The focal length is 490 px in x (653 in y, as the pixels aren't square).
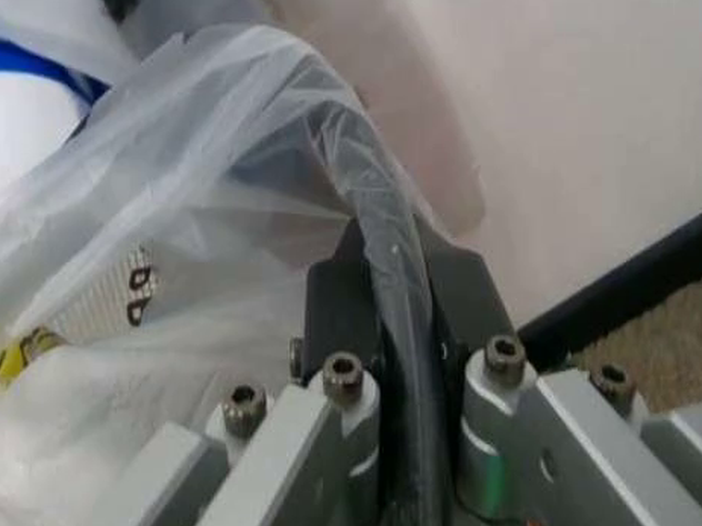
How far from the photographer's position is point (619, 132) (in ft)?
1.23

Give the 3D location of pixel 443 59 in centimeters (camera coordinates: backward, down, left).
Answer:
(-34.5, -10.7, -6.5)

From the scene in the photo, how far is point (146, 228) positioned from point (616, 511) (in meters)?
0.12

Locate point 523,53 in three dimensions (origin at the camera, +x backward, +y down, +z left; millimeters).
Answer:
(-346, -110, -120)

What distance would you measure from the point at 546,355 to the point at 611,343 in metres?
0.06

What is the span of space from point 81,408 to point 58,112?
277mm

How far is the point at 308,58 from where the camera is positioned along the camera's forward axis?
12.6cm

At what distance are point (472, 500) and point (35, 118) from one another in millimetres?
391

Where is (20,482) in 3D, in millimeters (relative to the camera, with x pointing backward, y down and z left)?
(-142, 49, 98)

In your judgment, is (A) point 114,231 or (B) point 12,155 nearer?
(A) point 114,231

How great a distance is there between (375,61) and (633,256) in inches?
10.50

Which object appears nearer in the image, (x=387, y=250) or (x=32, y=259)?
(x=387, y=250)

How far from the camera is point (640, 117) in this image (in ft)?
1.21

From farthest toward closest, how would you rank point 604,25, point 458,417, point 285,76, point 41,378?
point 604,25 → point 41,378 → point 285,76 → point 458,417

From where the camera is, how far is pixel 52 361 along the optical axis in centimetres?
15.0

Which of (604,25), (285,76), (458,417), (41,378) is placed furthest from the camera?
(604,25)

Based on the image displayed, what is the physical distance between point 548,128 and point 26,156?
0.40m

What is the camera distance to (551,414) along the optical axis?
0.247 feet

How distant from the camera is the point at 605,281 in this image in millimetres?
441

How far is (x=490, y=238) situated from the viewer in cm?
41.8

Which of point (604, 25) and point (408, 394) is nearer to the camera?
point (408, 394)

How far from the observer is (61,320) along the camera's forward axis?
0.16 metres

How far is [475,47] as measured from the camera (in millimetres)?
342
